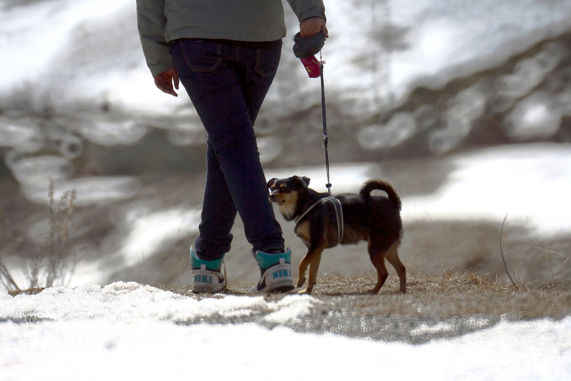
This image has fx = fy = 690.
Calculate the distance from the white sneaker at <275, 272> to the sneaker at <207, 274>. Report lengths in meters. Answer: Roughly 0.41 m
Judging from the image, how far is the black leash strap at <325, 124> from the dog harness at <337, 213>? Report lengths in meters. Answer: Roughly 0.43 m
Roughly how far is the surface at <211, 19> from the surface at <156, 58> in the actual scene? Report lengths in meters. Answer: Roughly 0.29 m
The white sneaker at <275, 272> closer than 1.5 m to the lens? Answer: No
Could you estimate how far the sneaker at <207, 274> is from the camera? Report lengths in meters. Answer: Roughly 2.61 m
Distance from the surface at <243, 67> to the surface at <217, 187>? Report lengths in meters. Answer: Roughly 0.46 m
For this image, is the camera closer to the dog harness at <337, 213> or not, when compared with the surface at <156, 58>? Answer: No
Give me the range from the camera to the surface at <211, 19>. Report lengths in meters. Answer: Roughly 2.28 m
